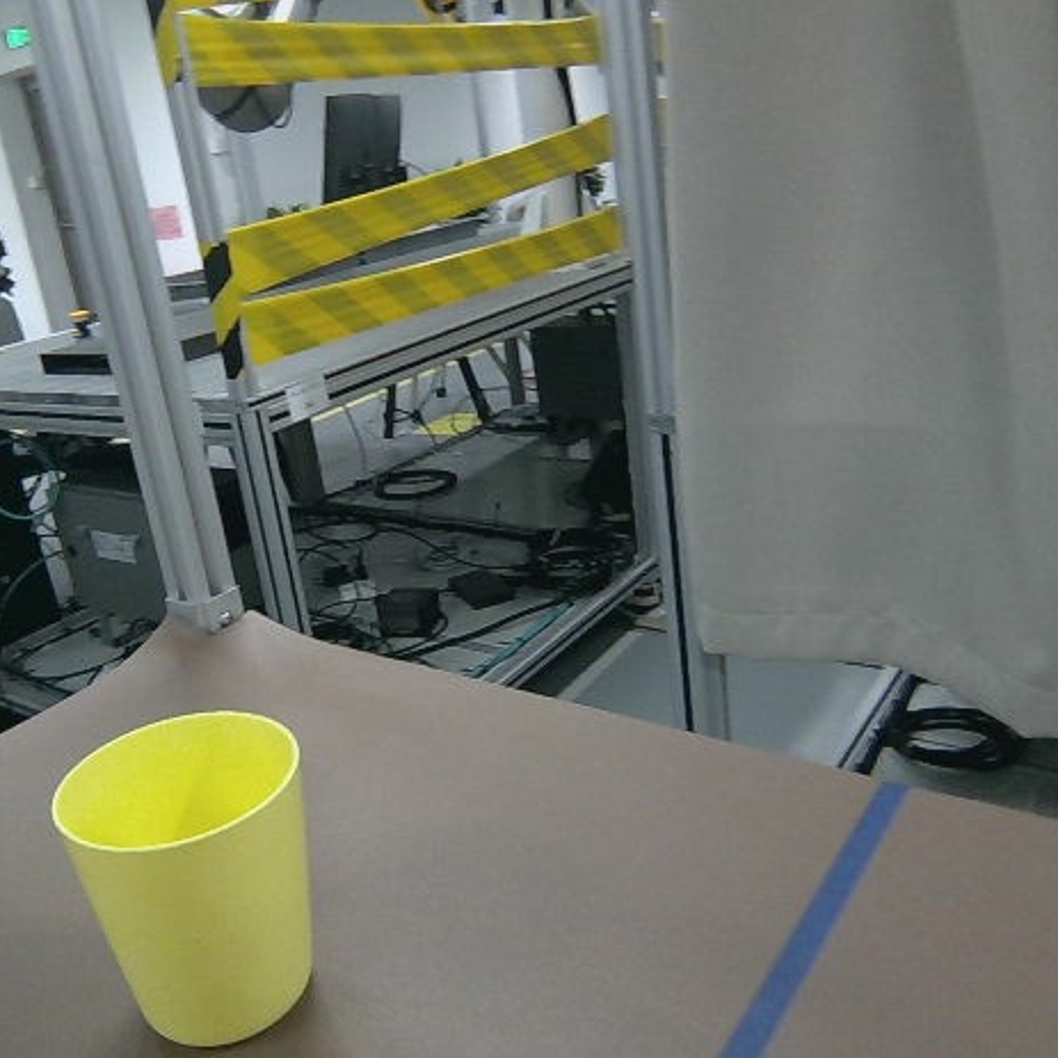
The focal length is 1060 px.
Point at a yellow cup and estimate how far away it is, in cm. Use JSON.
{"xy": [179, 819], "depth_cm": 38.7}
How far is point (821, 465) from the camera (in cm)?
98.4
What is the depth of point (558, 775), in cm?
45.7
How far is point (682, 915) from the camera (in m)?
0.37
